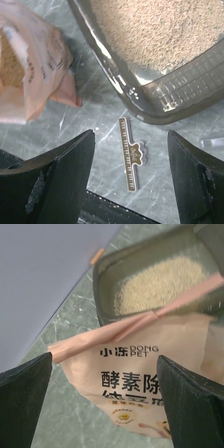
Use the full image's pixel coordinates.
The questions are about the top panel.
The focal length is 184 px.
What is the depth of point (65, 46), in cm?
35.7
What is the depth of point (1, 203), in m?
0.053
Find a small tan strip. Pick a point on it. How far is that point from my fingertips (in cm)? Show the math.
Where the fingertips would meet: at (130, 134), depth ≈ 14.9 cm
Small tan strip: at (130, 158), depth ≈ 36.0 cm
Forward = object depth - fingertip depth = 36.0 - 14.9 = 21.1 cm
Right of the fingertips ≈ -0.7 cm
Down from the fingertips ≈ 7.5 cm
Distance = √(forward² + right² + down²) = √(21.1² + (-0.7)² + 7.5²) = 22.4 cm
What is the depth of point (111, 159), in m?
0.382
